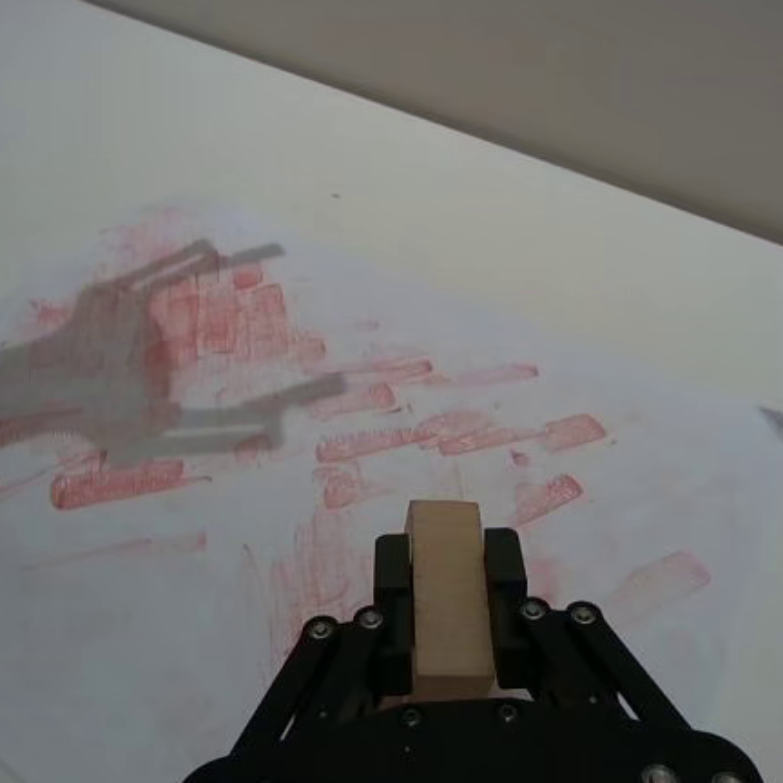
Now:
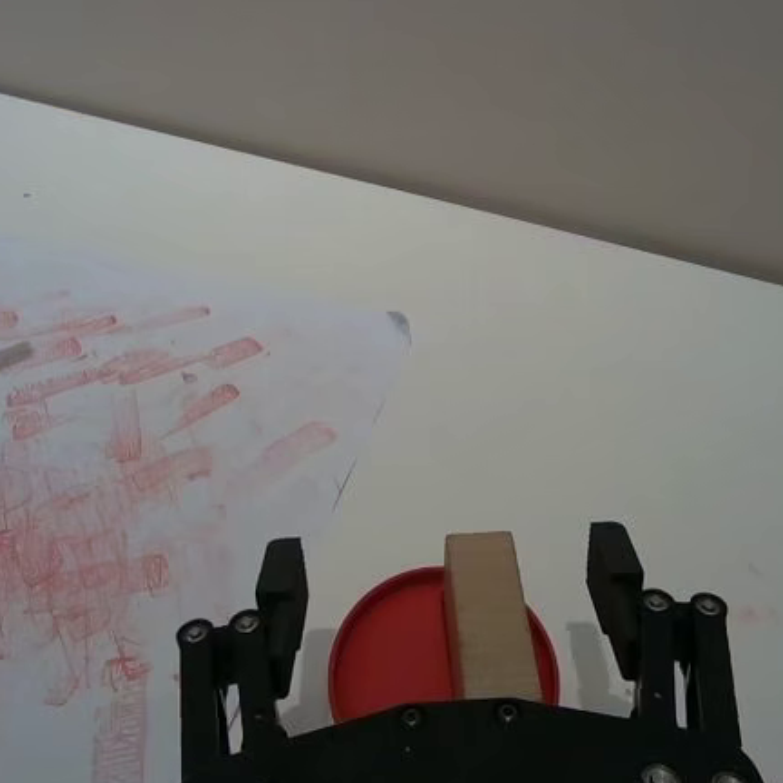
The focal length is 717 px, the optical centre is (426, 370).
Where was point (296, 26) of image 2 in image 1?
[676, 33]
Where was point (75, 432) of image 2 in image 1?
[393, 510]
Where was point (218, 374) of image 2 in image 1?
[554, 459]
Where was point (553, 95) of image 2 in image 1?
out of view
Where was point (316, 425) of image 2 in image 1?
[680, 554]
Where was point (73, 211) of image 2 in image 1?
[381, 223]
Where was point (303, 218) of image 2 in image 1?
[641, 264]
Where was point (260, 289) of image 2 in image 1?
[596, 351]
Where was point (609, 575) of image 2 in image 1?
on the gripper
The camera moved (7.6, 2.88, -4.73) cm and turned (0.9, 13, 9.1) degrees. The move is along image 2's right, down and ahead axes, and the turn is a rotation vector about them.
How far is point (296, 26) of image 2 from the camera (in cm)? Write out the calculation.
Match in image 1: (676, 33)
Lens distortion: small
With the camera's turn undone = (676, 33) rotated by (-0.9, -13, -9.1) degrees = (452, 40)
Parallax in x = 452 - 296 = 156 px
Pixels from centre = 452 - 426 = 26 px
Depth = (focal length * move right - pixels from centre * move ahead) / parallax = (717 * 7.6 - 26 * (-4.73)) / 156 = (5449.2 - (-122.98)) / 156 = 5572.18 / 156 = 35.7 cm
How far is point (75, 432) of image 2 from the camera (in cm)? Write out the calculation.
Match in image 1: (393, 510)
Lens distortion: small
With the camera's turn undone = (393, 510) rotated by (-0.9, -13, -9.1) degrees = (250, 543)
Parallax in x = 250 - 75 = 175 px
Pixels from centre = 250 - 426 = -176 px
Depth = (focal length * move right - pixels from centre * move ahead) / parallax = (717 * 7.6 - (-176) * (-4.73)) / 175 = (5449.2 - 832.48) / 175 = 4616.72 / 175 = 26.4 cm
